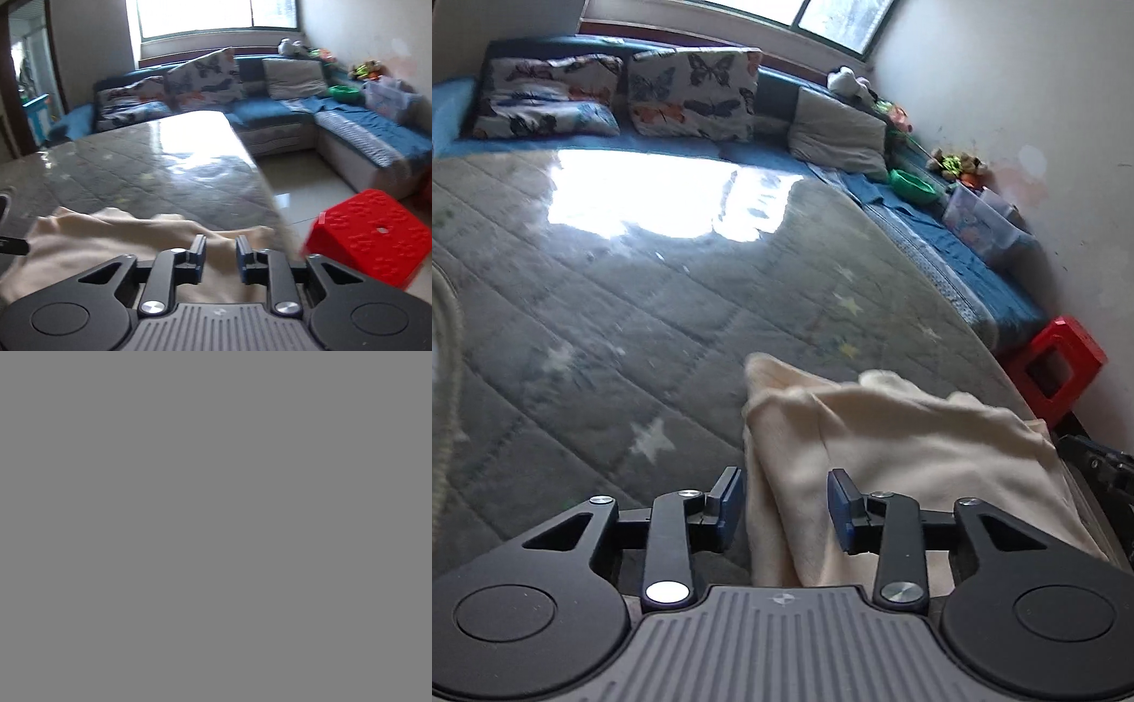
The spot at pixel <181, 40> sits 2.27 meters from the camera.
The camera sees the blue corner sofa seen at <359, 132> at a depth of 1.13 meters.
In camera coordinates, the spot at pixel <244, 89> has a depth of 1.93 meters.
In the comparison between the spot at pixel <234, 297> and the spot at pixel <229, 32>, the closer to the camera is the spot at pixel <234, 297>.
